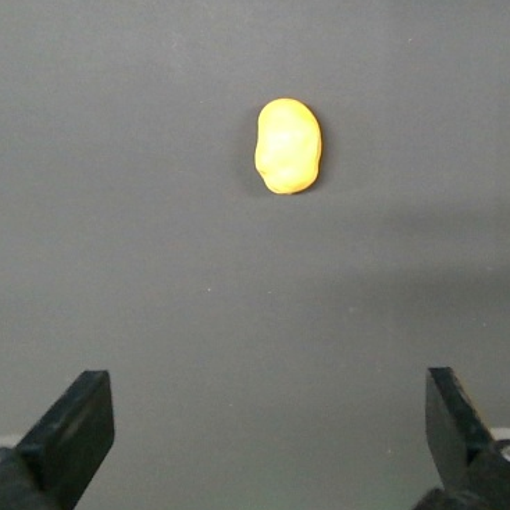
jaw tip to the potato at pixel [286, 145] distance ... 0.373m
